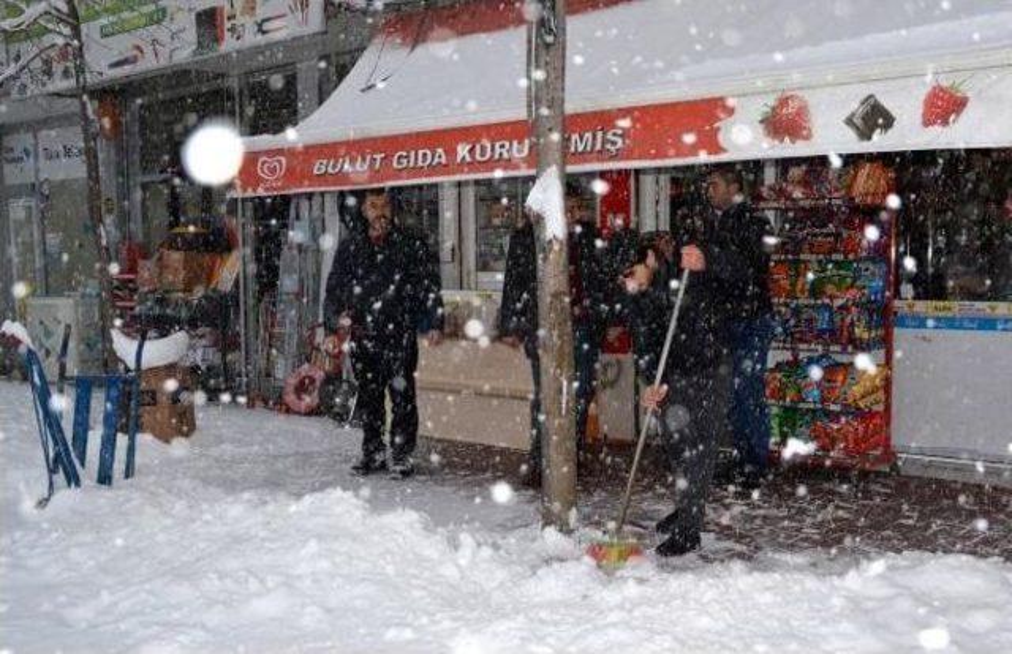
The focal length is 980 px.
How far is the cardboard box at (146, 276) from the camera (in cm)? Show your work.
Edge pixels: (148, 259), (146, 290)
Physical size ≈ 36.3 cm
Size in pixels = √((148 − 146)² + (290 − 259)²) = 31 px
Distance = focal length × physical size ÷ size in pixels = 980 × 36.3 ÷ 31 = 1147.5 cm
